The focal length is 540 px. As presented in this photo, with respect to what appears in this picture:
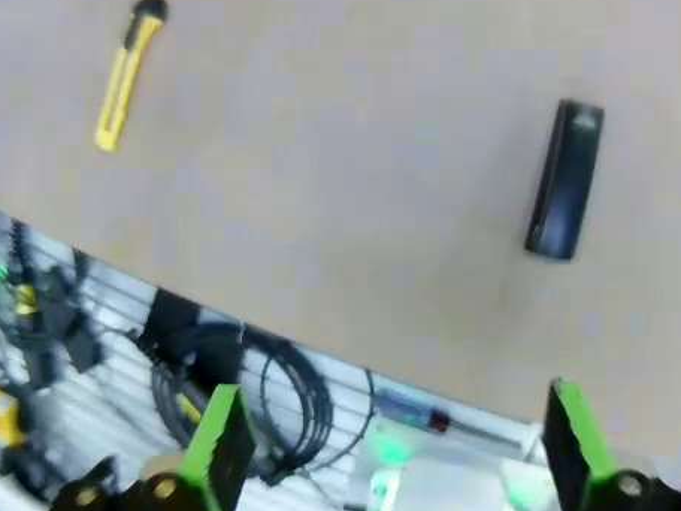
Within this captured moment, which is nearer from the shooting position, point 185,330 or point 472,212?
point 472,212

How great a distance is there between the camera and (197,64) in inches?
17.19

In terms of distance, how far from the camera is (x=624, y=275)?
0.388 m

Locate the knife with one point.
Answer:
(129, 70)

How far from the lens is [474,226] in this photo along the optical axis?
0.410 meters

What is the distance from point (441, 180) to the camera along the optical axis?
409 mm

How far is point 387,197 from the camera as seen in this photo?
0.422m

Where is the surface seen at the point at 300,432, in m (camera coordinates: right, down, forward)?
(-0.052, 0.221, 0.652)

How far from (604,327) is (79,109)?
1.693ft

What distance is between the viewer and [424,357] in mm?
441

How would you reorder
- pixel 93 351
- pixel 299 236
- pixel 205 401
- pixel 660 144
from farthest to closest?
1. pixel 93 351
2. pixel 205 401
3. pixel 299 236
4. pixel 660 144

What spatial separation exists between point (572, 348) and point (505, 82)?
22.0 cm

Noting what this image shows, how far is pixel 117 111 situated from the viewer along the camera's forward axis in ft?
1.492

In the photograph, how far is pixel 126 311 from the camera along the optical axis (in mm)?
679

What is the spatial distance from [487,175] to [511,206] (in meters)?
0.031

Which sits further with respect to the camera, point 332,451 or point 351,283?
point 332,451

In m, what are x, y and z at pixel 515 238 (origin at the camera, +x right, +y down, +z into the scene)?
(0.136, -0.013, 0.404)

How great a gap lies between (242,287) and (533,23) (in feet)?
1.065
